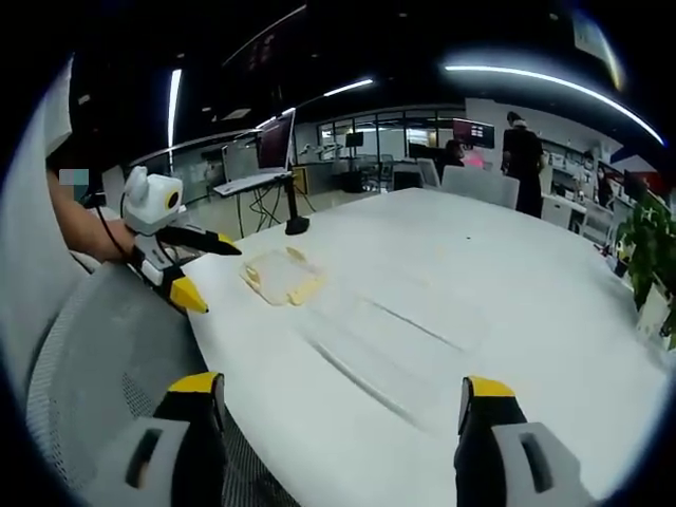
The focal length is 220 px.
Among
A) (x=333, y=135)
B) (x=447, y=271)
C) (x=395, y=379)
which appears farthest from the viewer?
(x=333, y=135)

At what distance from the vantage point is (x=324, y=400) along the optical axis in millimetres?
188

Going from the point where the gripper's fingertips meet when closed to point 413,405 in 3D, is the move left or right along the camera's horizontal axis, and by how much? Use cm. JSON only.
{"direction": "right", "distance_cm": 6.0}

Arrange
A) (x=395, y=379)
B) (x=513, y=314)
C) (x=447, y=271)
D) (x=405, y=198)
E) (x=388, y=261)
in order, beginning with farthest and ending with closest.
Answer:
(x=405, y=198) → (x=388, y=261) → (x=447, y=271) → (x=513, y=314) → (x=395, y=379)

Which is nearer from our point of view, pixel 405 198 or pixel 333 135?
pixel 405 198

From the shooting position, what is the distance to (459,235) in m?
0.51

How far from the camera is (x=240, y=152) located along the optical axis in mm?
3983

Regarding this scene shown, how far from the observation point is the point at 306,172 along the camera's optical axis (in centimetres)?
385.4

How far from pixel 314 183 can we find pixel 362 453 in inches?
168.27

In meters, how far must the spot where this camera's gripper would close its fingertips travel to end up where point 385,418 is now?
0.10

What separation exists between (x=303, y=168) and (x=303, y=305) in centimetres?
390.2

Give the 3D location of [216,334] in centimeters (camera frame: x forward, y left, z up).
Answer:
(27.2, 17.3, -9.4)

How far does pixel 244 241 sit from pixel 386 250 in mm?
384

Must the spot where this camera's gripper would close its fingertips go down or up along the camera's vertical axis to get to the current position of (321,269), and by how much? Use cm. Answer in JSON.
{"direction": "up", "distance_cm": 5.2}

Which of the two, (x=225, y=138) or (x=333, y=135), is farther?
(x=333, y=135)

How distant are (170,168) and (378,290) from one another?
519.5 cm

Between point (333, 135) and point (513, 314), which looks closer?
point (513, 314)

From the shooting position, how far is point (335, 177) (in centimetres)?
420.7

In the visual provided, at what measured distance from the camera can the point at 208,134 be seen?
3.58 meters

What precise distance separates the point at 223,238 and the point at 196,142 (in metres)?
5.00

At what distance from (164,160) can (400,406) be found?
546.0cm

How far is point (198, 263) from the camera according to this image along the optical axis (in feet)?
1.58

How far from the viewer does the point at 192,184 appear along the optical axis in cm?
377.6

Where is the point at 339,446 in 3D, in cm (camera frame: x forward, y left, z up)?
(14.5, -0.1, -15.2)

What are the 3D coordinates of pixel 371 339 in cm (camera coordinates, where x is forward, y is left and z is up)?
(25.5, -3.9, -8.6)

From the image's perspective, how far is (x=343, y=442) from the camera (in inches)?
5.85

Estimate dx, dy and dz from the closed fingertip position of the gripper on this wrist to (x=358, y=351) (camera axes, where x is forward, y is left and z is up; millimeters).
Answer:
(114, -12, -40)
